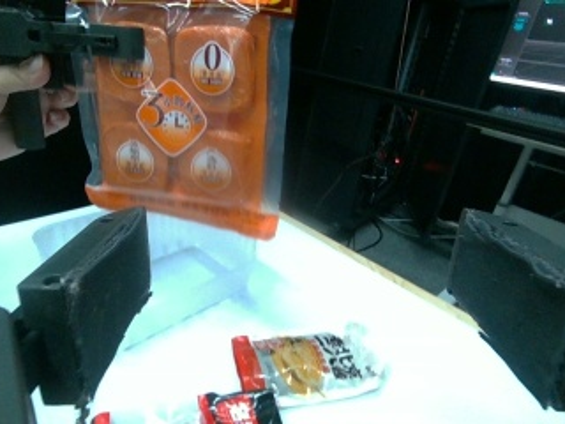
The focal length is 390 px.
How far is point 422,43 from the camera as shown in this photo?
74.47 inches

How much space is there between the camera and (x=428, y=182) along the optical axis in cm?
191.6

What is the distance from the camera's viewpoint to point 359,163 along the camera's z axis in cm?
171.3

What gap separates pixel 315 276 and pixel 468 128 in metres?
1.288

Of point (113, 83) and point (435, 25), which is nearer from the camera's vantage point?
point (113, 83)

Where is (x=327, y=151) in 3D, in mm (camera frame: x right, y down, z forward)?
(199, -273, 1738)

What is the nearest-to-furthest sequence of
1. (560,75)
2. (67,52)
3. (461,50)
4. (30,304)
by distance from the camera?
(30,304) < (67,52) < (560,75) < (461,50)

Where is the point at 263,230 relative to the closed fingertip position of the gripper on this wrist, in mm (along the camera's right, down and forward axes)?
(-19, 10, 222)

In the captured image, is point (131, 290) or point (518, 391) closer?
point (131, 290)

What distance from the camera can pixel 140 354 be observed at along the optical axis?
1.278 feet

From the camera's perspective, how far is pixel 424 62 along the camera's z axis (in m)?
1.937

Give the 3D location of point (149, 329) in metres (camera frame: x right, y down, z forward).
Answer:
(-0.142, 0.125, 0.400)

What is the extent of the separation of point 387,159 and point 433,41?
24.06 inches

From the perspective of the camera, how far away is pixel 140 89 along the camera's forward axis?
0.304m

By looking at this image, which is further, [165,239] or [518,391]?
[165,239]

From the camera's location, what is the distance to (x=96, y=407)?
33.1cm

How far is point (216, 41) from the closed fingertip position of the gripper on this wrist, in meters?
0.225

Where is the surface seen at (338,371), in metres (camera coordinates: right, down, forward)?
(0.056, 0.163, 0.395)

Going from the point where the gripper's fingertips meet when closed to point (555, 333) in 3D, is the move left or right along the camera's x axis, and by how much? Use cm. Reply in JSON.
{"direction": "right", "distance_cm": 4.5}

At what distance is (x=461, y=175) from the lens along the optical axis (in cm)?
198.8

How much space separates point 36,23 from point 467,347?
542mm

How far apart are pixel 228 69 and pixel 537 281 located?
266 mm

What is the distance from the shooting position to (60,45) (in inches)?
10.76

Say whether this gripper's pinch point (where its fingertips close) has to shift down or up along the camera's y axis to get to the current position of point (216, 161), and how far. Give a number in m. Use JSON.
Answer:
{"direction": "up", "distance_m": 0.049}

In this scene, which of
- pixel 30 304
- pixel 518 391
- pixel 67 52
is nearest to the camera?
pixel 30 304

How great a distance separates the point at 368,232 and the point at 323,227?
0.988ft

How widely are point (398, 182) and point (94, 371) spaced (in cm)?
225.5
